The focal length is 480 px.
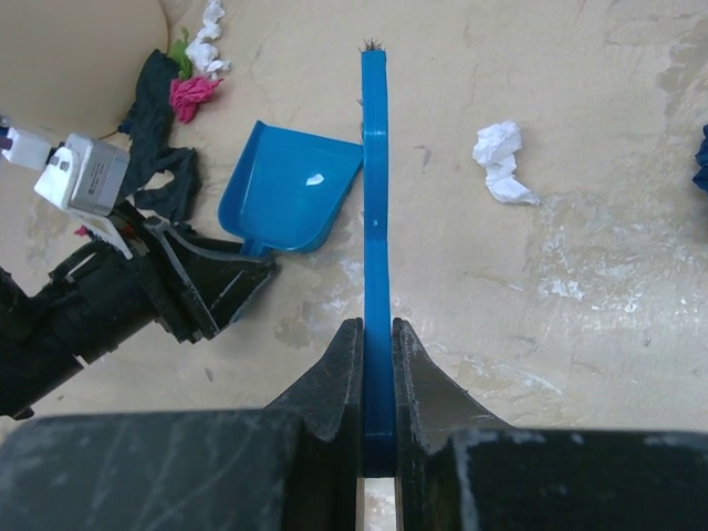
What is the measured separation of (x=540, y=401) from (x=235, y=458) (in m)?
0.31

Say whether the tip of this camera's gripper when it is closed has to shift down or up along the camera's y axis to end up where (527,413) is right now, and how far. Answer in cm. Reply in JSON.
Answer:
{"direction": "down", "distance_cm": 7.0}

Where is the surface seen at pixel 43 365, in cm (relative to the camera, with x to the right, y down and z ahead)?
(-19.3, 6.2, 30.8)

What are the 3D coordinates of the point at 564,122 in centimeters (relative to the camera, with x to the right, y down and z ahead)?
(15.3, -10.4, 33.9)

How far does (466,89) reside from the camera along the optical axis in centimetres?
38.3

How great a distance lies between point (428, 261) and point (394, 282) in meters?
0.03

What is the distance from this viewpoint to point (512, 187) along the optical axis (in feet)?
1.09

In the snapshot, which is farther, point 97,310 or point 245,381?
point 245,381

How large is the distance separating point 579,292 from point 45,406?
549mm

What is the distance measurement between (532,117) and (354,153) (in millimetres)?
148

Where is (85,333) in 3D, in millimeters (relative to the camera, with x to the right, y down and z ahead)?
(-175, 45, 323)

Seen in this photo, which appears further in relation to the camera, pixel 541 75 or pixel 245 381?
pixel 245 381

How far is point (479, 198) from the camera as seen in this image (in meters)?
0.36

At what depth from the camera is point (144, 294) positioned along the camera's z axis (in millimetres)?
338

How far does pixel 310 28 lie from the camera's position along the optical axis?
476 mm

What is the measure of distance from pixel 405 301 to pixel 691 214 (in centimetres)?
20.0

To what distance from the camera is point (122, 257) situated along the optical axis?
0.33 metres

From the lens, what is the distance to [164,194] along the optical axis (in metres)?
0.50

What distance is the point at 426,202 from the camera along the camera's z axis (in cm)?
37.6

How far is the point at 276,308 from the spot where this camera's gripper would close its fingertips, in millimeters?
284

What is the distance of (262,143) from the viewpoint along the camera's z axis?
0.47 m

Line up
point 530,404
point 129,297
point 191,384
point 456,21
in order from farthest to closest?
point 191,384 > point 456,21 > point 129,297 > point 530,404

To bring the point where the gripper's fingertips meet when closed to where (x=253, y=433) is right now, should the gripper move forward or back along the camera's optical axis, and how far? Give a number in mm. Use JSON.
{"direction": "back", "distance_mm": 113}

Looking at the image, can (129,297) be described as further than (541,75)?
No

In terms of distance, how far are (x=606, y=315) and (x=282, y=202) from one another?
0.28 metres

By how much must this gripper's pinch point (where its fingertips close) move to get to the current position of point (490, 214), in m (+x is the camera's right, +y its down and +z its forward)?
(0.094, -0.066, 0.203)

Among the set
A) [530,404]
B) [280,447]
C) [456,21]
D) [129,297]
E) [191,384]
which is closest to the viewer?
[280,447]
